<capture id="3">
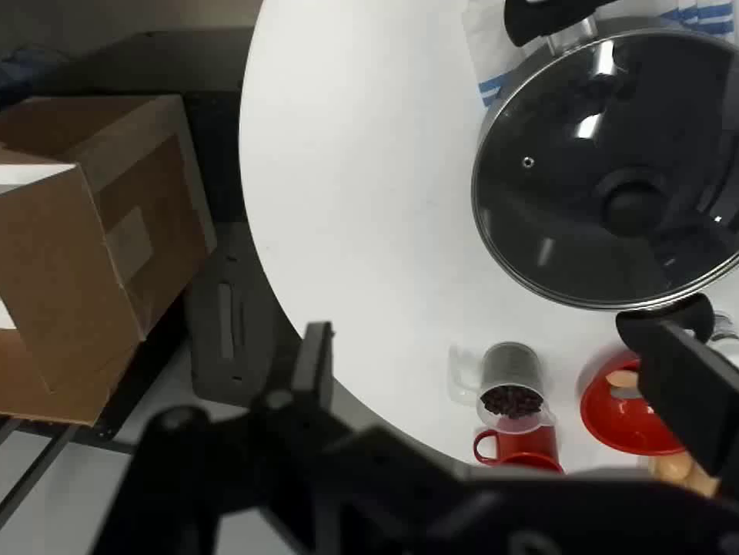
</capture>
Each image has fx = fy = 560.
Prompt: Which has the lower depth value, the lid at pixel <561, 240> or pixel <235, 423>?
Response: Pixel <235, 423>.

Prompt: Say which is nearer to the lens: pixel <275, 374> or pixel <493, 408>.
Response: Pixel <493, 408>.

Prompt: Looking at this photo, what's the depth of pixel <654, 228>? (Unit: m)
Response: ~0.433 m.

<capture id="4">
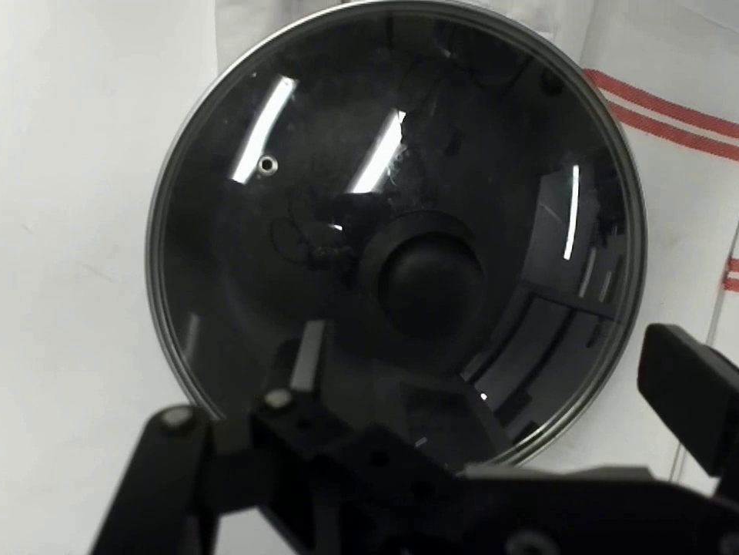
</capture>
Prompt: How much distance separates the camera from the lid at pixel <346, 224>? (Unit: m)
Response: ~0.265 m.

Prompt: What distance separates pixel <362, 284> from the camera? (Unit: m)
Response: ~0.255 m.

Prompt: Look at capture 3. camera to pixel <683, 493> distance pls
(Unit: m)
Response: ~0.094 m.

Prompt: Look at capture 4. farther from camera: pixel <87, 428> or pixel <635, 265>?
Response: Pixel <87, 428>.

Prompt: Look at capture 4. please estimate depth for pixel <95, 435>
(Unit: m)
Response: ~0.391 m.

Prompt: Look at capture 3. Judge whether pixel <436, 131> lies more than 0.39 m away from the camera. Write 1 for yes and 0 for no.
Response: 1

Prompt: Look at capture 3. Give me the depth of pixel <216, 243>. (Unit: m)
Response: ~1.296 m.

